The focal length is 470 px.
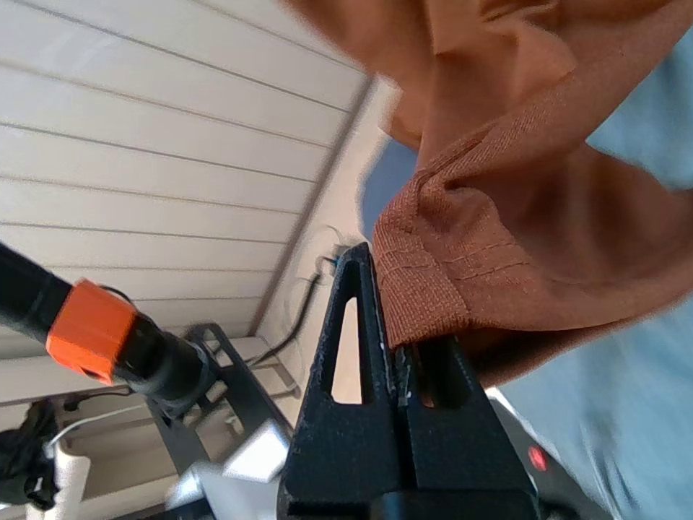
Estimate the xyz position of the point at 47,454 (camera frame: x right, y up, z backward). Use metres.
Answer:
(-0.826, -0.537, -1.259)

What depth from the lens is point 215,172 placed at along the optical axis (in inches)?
52.78

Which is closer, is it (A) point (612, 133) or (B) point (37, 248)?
(A) point (612, 133)

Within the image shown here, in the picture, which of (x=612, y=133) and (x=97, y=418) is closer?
(x=612, y=133)

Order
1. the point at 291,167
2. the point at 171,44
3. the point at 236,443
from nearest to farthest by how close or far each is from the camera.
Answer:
the point at 236,443 → the point at 171,44 → the point at 291,167

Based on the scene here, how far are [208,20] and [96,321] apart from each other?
0.816 metres

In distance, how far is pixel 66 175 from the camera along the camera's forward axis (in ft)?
3.733

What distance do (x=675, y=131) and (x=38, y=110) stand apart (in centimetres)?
117.0

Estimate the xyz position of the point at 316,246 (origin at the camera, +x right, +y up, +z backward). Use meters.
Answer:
(-0.111, 0.049, -1.722)

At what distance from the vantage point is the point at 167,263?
4.822 feet

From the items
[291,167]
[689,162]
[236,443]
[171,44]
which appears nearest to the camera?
[689,162]

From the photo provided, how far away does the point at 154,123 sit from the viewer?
1159 mm

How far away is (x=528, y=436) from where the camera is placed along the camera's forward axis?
1.505ft

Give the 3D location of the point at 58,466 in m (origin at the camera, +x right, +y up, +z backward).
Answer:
(-0.783, -0.563, -1.241)

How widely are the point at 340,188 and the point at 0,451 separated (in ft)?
4.150

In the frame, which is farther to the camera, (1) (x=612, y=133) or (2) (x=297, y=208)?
(2) (x=297, y=208)

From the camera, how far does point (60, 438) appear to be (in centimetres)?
124.8

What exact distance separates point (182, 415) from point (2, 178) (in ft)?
2.733

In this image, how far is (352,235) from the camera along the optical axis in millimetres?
1584

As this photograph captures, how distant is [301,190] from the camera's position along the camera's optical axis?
1.582 m

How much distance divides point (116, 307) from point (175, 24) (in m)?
0.761

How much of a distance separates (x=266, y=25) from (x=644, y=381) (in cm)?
111.0

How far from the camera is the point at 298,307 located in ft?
5.773
